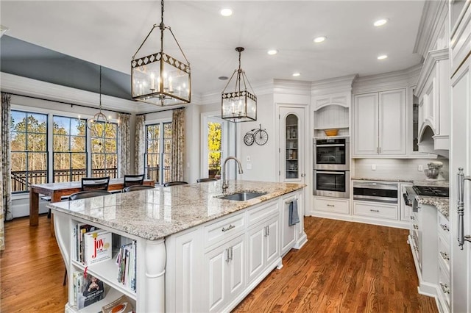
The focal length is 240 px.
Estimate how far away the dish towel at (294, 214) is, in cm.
322.3
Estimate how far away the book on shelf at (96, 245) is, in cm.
189.8
